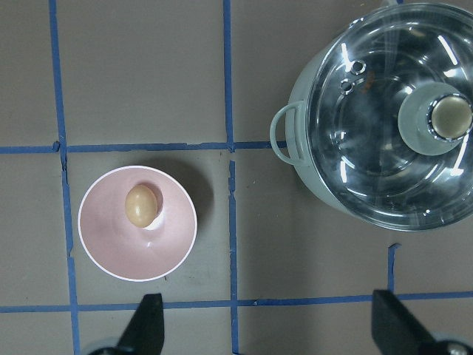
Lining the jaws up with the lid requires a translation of 18.5 centimetres right and 11.3 centimetres up.
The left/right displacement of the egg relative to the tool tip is 14.6 centimetres left.
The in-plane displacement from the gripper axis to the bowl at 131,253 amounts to 16.2 centimetres left and 8.0 centimetres down.
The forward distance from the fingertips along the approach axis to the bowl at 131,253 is 30.4 centimetres.
